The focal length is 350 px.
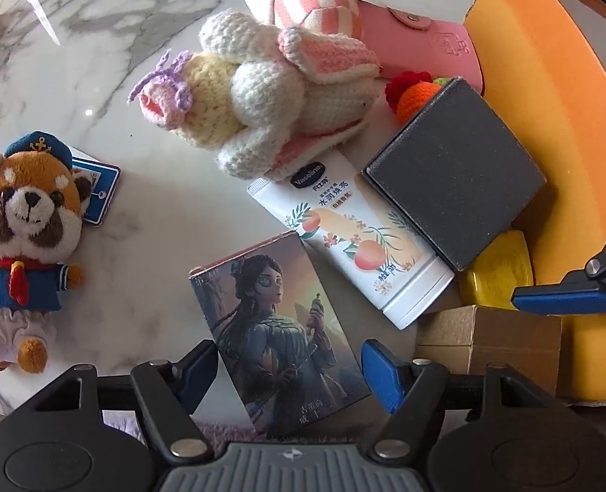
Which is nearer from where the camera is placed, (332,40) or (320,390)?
(320,390)

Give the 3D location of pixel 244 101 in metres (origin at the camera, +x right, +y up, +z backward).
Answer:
(-0.025, 0.063, -0.140)

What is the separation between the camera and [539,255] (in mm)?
179

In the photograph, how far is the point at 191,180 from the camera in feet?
0.634

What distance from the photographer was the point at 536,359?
12.5 cm

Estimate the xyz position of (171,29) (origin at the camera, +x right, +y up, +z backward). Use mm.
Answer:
(-104, 178, -227)

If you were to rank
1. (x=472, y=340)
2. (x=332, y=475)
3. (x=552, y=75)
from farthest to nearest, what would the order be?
(x=552, y=75), (x=472, y=340), (x=332, y=475)

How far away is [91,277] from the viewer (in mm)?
173

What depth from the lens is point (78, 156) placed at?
18.9 centimetres

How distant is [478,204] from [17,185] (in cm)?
22.8

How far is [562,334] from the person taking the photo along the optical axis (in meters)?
0.155

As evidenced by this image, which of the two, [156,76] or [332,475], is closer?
[332,475]

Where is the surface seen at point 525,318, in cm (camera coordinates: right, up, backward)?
(10.0, -3.1, -13.0)

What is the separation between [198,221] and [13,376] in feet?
0.525

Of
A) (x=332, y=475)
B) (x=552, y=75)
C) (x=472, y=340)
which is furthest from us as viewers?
(x=552, y=75)

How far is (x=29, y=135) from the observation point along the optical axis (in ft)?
0.470

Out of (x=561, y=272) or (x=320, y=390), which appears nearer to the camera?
(x=320, y=390)

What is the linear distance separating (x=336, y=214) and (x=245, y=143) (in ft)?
0.190

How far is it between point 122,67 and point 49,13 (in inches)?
6.95

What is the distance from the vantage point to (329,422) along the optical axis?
16.6cm

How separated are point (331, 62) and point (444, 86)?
5.7cm

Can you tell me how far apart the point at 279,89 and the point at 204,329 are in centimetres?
12.3

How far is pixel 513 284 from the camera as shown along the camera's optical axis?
0.175 m
